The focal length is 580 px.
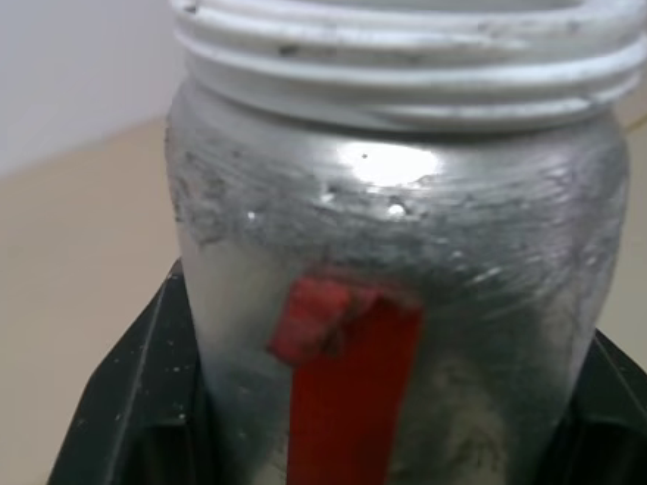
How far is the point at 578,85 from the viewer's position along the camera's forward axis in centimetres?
5.3

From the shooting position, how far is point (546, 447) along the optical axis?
6.5 cm

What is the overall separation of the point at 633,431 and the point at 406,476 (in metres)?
0.02

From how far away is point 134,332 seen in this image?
68mm

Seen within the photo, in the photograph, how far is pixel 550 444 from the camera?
66 millimetres

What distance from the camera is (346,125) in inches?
2.13

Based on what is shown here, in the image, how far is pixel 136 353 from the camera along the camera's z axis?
6.5 centimetres

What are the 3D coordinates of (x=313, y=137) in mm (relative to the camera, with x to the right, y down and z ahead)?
(-1, -10, 54)

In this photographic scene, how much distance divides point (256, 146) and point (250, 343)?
19 mm

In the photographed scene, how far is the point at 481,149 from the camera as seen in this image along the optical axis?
0.179 feet

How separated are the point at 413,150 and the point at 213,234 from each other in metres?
0.02

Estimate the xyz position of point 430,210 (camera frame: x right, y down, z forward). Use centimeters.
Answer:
(1.0, -0.3, 5.4)

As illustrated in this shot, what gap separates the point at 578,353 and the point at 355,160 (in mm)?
31

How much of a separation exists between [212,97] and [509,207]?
0.099 ft

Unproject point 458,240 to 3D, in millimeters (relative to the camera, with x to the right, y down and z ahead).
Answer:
(12, 0, 54)

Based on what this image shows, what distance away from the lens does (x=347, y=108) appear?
5.3 cm

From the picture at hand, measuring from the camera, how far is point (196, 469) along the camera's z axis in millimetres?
62
